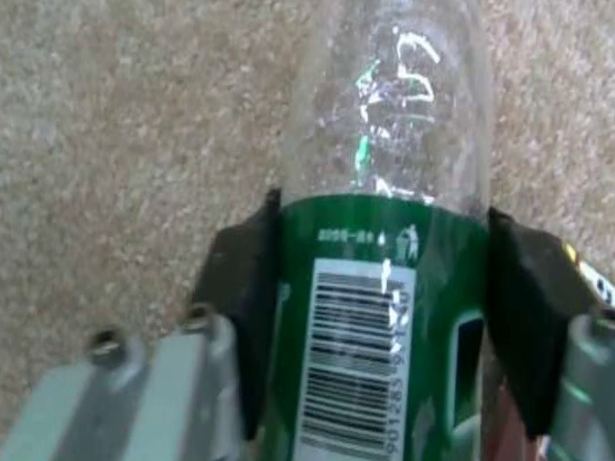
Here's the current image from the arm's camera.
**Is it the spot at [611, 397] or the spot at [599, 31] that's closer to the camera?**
spot at [611, 397]

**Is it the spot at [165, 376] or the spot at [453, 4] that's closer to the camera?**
spot at [165, 376]

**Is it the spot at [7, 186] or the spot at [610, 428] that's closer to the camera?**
spot at [610, 428]

